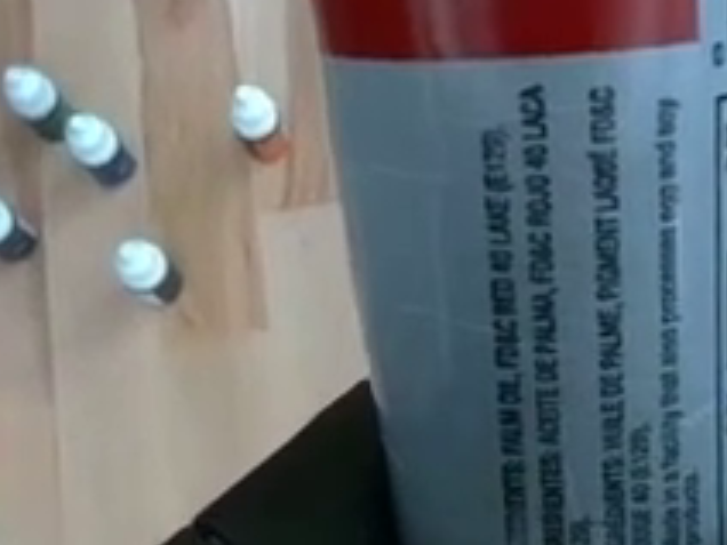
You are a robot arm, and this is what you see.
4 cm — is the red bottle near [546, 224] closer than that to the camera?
No.

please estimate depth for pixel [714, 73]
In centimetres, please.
Approx. 6.9 cm.

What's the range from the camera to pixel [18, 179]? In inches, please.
Approx. 18.9 in.

